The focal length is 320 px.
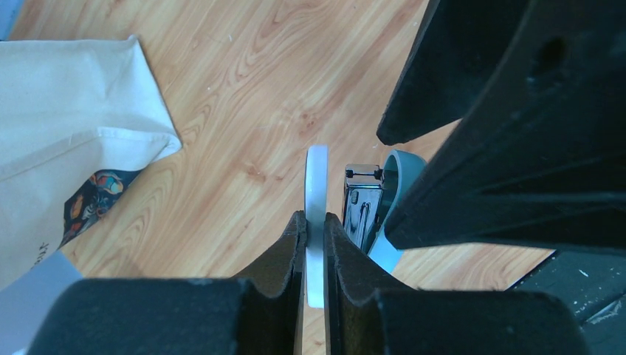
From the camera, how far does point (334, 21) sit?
336mm

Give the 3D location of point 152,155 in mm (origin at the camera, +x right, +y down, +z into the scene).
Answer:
(-208, -31, 398)

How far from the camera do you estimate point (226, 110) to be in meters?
0.384

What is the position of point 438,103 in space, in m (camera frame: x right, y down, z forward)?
(0.052, -0.034, 0.139)

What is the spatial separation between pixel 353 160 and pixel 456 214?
257 mm

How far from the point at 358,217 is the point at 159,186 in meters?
0.368

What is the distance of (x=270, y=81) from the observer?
36.4cm

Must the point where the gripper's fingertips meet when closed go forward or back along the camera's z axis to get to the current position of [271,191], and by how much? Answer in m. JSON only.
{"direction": "forward", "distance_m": 0.233}

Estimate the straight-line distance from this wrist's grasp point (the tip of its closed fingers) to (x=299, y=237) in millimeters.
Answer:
40

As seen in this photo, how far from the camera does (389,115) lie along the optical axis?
0.478ft

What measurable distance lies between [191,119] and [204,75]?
0.183ft

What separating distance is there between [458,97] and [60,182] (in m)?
0.352

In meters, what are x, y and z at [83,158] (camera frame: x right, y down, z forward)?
(-0.248, -0.023, 0.333)

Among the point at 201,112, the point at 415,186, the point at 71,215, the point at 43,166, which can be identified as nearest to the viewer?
the point at 415,186

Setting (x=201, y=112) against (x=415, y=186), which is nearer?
(x=415, y=186)

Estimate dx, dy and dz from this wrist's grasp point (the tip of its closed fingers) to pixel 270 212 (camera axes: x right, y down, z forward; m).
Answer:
(-0.057, 0.021, 0.237)

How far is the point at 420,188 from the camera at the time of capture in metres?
0.097

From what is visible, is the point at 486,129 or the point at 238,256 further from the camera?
the point at 238,256

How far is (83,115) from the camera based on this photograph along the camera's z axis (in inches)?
13.56

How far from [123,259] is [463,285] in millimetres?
455

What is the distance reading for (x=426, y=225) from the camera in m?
0.103

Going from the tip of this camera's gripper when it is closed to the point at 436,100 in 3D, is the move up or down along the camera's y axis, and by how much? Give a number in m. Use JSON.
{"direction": "up", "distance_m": 0.052}

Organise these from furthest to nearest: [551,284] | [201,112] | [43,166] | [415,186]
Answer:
[201,112]
[551,284]
[43,166]
[415,186]

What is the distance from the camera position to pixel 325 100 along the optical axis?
0.350 m

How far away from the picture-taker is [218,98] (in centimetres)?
38.5

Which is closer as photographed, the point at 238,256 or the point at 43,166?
the point at 43,166

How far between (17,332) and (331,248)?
0.566m
